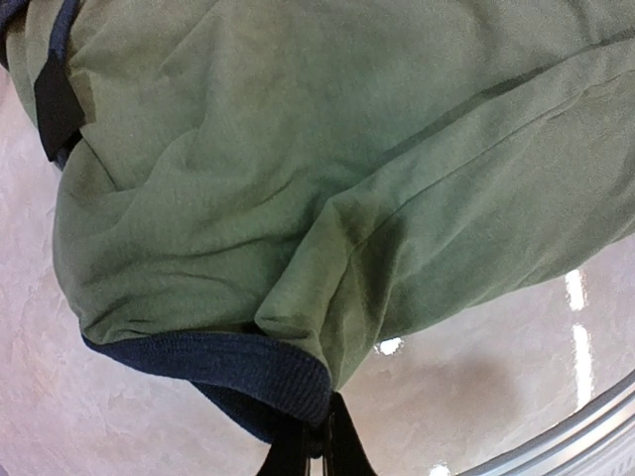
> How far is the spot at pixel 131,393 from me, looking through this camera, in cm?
approx. 17.3 cm
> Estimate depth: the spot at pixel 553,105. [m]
approx. 0.125 m
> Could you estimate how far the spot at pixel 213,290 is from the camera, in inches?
approx. 5.4 in
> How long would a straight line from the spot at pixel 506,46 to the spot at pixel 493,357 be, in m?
approx. 0.161 m
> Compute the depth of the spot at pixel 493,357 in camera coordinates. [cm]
approx. 15.8 cm
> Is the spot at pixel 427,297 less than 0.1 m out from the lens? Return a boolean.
false
